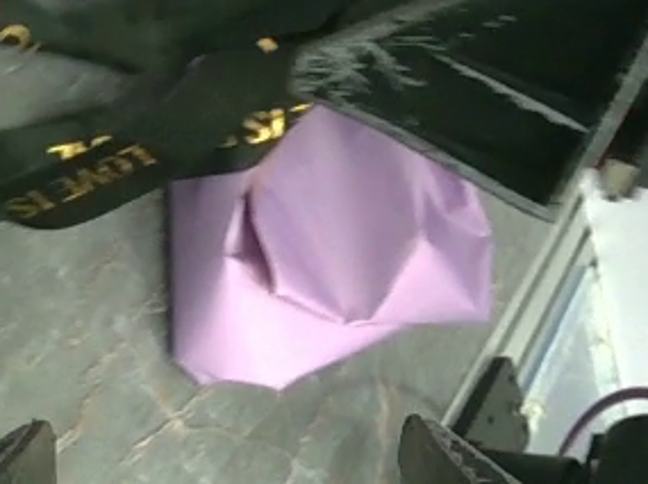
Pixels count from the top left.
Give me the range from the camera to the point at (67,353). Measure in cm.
Approx. 27.4 cm.

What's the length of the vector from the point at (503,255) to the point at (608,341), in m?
Approx. 0.232 m.

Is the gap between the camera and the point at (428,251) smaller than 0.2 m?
No.

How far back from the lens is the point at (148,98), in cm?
Approx. 28.7 cm.

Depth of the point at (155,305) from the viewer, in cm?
Approx. 31.1 cm.

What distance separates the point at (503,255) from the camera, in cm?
Approx. 58.7 cm.

